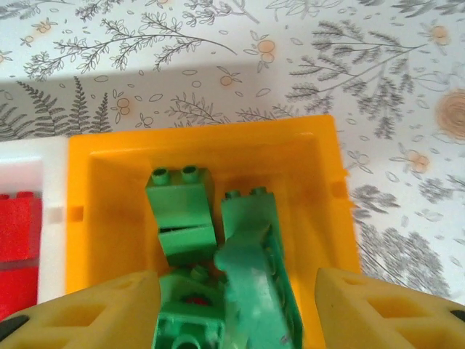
The red lego near 19,211 or the orange-yellow bin near 291,156: which is farther from the fingertips of the gripper?
[1] the red lego [2] the orange-yellow bin
1

I need the image direction: is the green lego near 256,209 up or down from the orange-yellow bin near 291,156 in this shot?
[1] down [2] up
1

The green lego near 256,209 doesn't move. Which way, right or left, does the red lego near 19,211 need to travel in the image to reach it?
[1] right [2] left
1

